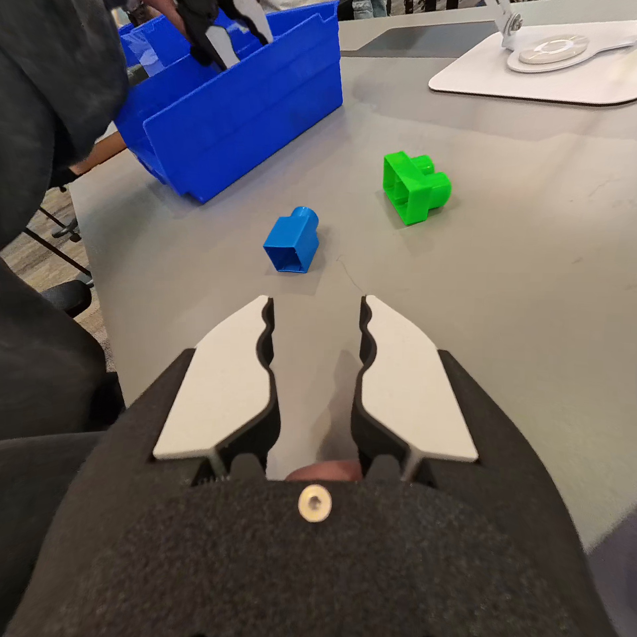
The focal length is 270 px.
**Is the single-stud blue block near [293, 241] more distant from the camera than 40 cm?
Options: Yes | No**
No

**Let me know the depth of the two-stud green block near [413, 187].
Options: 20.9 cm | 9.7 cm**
20.9 cm

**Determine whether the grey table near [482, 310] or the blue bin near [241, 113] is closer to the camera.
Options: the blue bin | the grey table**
the grey table

